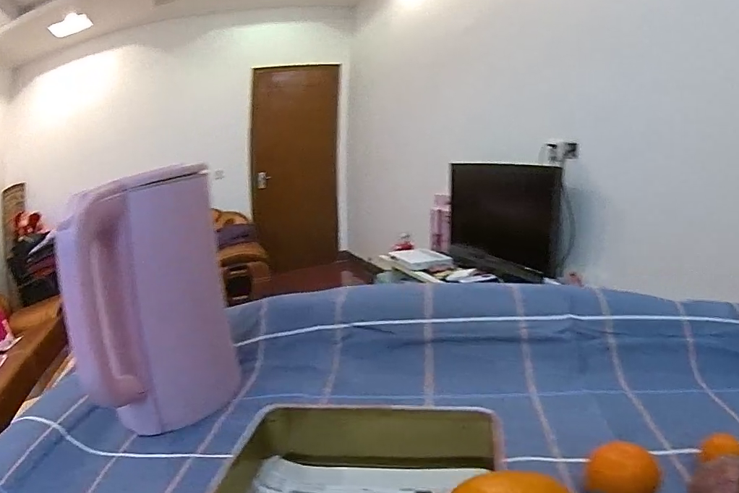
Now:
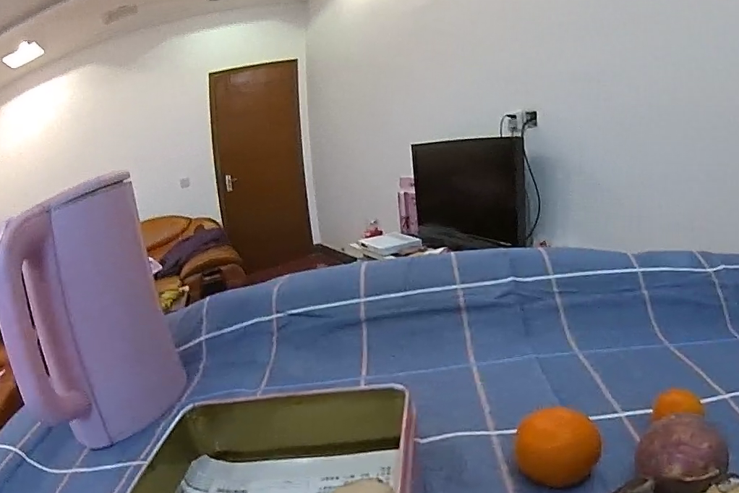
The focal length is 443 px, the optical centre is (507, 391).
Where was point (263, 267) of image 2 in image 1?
[290, 268]
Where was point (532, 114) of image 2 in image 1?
[572, 146]
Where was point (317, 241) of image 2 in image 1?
[343, 248]
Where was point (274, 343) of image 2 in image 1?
[337, 352]
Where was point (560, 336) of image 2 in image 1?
[613, 374]
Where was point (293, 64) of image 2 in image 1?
[337, 69]
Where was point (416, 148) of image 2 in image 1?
[455, 167]
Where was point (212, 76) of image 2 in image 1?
[255, 71]
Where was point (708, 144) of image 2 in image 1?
out of view
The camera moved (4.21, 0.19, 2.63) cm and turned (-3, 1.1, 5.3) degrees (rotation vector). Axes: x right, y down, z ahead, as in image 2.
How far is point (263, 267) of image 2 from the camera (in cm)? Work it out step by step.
In image 1: (290, 268)
Lens distortion: too large to triangulate
Depth by eye ≈ 366.1 cm
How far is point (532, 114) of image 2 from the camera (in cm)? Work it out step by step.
In image 1: (572, 146)
Lens distortion: too large to triangulate
Depth by eye ≈ 147.1 cm
